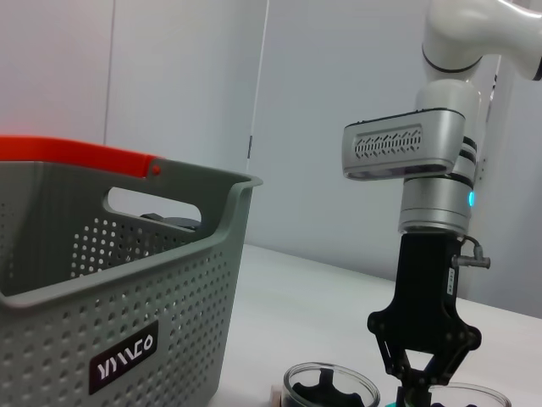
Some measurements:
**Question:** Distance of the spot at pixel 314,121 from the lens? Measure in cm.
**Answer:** 92 centimeters

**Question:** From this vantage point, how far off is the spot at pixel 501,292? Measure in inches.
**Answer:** 34 inches

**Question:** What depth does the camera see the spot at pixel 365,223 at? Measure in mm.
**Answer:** 912 millimeters

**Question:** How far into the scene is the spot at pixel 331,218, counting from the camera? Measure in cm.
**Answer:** 93 centimeters

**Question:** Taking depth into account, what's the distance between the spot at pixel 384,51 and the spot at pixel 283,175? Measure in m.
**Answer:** 0.27 meters

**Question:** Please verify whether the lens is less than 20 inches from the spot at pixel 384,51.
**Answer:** no

